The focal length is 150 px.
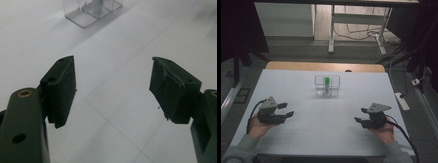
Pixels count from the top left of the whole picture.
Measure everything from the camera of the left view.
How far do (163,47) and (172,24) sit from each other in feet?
0.276

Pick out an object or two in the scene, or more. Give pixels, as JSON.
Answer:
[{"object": "clear holder", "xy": [91, 10]}]

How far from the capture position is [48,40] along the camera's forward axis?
0.816 ft

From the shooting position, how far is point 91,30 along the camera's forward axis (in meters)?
0.275

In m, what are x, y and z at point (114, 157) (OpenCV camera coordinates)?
(0.006, 0.081, 0.158)

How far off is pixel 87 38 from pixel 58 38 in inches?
2.05

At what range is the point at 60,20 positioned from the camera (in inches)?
11.19

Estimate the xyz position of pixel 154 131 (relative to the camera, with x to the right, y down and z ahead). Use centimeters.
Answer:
(5.5, 6.0, 17.7)

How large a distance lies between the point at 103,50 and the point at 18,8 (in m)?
0.207

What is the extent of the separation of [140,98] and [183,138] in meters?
0.069

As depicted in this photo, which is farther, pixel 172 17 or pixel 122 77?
pixel 172 17

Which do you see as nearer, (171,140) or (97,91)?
(171,140)

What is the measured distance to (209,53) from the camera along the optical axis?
27.0 cm

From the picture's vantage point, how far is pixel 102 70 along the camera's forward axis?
0.224 m

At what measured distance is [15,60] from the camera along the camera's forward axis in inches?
8.63

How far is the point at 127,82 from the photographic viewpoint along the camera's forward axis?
0.215 meters

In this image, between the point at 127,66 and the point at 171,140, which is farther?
the point at 127,66

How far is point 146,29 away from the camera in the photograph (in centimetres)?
29.2
